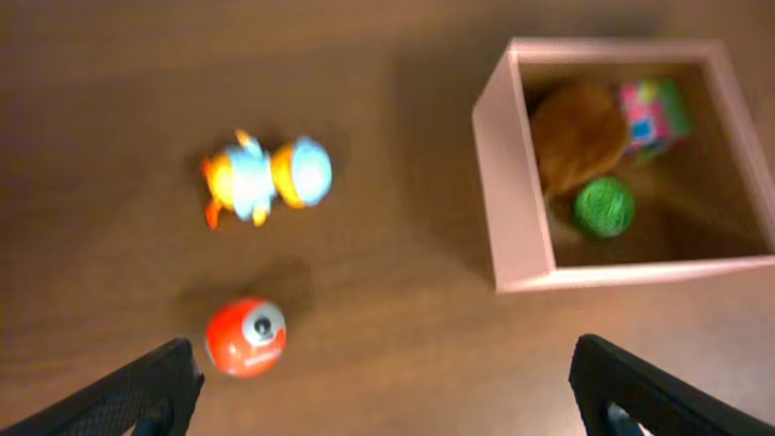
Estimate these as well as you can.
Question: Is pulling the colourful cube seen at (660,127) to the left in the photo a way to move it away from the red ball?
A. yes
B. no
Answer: B. no

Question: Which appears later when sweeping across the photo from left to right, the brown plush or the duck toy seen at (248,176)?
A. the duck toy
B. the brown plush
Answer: B. the brown plush

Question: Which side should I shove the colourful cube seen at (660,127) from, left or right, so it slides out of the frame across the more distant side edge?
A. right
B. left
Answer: A. right

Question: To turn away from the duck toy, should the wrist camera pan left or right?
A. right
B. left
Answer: A. right

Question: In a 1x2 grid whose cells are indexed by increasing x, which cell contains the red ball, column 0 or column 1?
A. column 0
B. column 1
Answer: A. column 0

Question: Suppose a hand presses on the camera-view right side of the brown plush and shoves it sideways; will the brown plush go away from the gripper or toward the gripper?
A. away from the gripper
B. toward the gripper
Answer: B. toward the gripper

